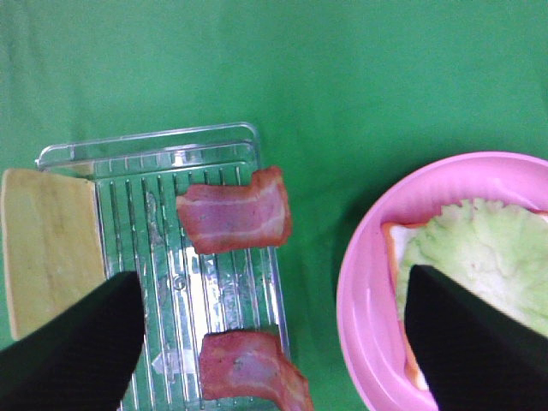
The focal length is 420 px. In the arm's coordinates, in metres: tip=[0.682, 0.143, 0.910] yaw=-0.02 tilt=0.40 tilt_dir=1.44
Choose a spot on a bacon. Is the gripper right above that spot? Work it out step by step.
Bacon: pixel (223, 218)
Going straight down, the gripper lands at: (256, 244)
Offset right in the image ~ -0.022 m
Offset up in the image ~ 0.015 m
Image right, in the arm's axes = (cos(yaw), sin(yaw)) = (cos(-0.02), sin(-0.02)) = (1.000, -0.020)
Image up, in the arm's axes = (-sin(yaw), cos(yaw)) = (0.020, 1.000)
Move = offset right * image right + offset up * image up = -0.022 * (1.000, -0.020) + 0.015 * (0.020, 1.000) = (-0.022, 0.015) m
Goal = tip + move = (0.682, 0.143) + (-0.022, 0.015) = (0.660, 0.158) m
Distance to move = sqrt((-0.022)**2 + 0.015**2) = 0.027 m
Lined up (within 0.02 m)? 0.027 >= 0.02, so no
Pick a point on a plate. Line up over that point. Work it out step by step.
Plate: pixel (510, 177)
Going straight down, the gripper lands at: (256, 244)
Offset right in the image ~ 0.174 m
Offset up in the image ~ 0.046 m
Image right, in the arm's axes = (cos(yaw), sin(yaw)) = (cos(-0.02), sin(-0.02)) = (1.000, -0.020)
Image up, in the arm's axes = (-sin(yaw), cos(yaw)) = (0.020, 1.000)
Move = offset right * image right + offset up * image up = 0.174 * (1.000, -0.020) + 0.046 * (0.020, 1.000) = (0.175, 0.043) m
Goal = tip + move = (0.682, 0.143) + (0.175, 0.043) = (0.857, 0.186) m
Distance to move = sqrt(0.175**2 + 0.043**2) = 0.180 m
Already lined up (within 0.02 m)? 0.180 >= 0.02, so no
